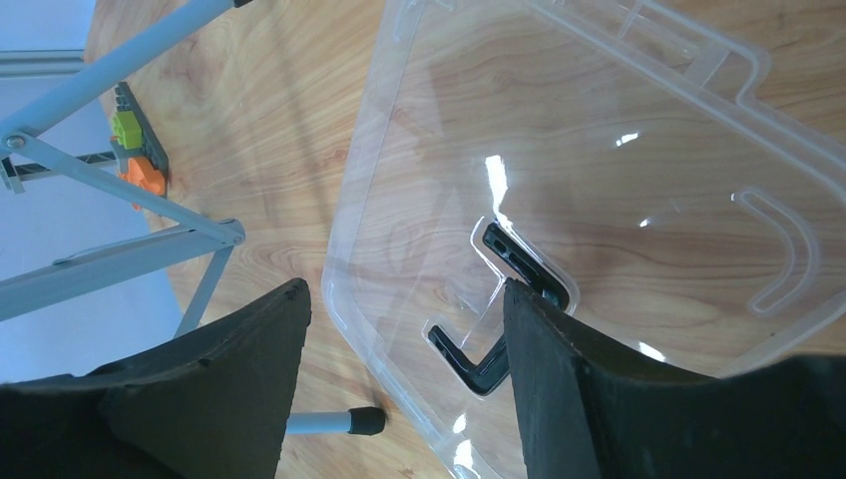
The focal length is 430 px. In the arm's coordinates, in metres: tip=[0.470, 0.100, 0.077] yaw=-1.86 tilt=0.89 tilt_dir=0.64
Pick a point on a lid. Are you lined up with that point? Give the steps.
Lid: pixel (574, 157)
Where the gripper would land if lowered straight down: (496, 242)
Error right in the picture ≈ 0.029 m
Error up in the picture ≈ 0.041 m
Picture right, in the arm's axes = (cos(yaw), sin(yaw)) = (cos(-1.86), sin(-1.86)) = (-0.285, -0.958)
Picture up, in the arm's axes = (-sin(yaw), cos(yaw)) = (0.958, -0.285)
Move = error right · picture right + error up · picture up = 0.029 · (-0.285, -0.958) + 0.041 · (0.958, -0.285) = (0.031, -0.039) m
Goal = tip + move = (0.470, 0.100) + (0.031, -0.039) = (0.501, 0.061) m
Distance to move = √(0.031² + (-0.039)²) = 0.050 m
Lined up (within 0.02 m)? 0.050 ≥ 0.02, so no
